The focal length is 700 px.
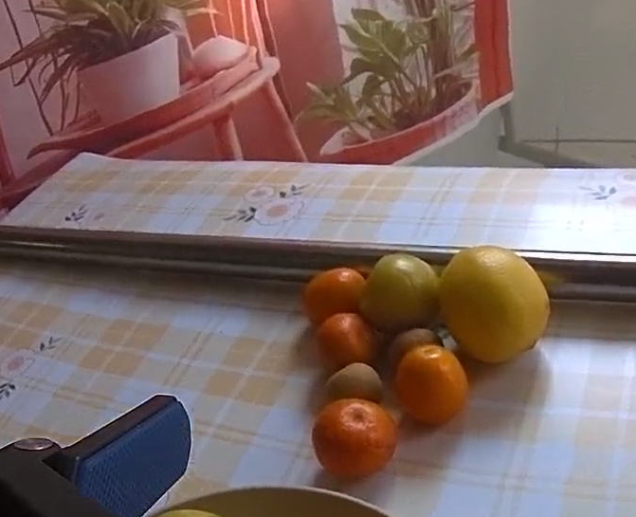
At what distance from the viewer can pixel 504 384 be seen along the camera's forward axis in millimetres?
354

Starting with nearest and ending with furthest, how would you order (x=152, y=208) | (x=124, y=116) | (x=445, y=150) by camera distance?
1. (x=152, y=208)
2. (x=124, y=116)
3. (x=445, y=150)

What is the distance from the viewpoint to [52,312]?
513mm

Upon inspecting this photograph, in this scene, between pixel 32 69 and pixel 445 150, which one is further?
pixel 445 150

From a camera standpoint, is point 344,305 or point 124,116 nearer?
point 344,305

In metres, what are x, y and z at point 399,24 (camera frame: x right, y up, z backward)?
(0.125, 0.376, -1.093)

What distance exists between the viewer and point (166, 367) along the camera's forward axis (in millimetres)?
432

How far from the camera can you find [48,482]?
3.27 inches

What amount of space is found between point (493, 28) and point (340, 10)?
1.117ft

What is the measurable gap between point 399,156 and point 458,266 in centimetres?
84.1

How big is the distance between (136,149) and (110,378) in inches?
20.73

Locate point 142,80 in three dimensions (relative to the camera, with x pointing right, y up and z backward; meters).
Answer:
(-0.230, 0.225, -0.875)

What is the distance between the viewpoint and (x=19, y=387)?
0.45 metres

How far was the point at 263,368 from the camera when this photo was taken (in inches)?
16.17

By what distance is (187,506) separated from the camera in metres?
0.30

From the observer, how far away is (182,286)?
1.639ft

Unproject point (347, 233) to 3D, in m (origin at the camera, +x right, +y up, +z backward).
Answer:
(0.021, 0.018, -0.507)

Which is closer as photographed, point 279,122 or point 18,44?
point 18,44

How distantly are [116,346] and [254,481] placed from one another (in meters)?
0.17

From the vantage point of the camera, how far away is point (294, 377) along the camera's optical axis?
398mm

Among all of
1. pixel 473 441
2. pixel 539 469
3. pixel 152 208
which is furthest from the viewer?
pixel 152 208

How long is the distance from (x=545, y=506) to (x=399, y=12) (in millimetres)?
944

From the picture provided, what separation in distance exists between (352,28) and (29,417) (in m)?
0.81
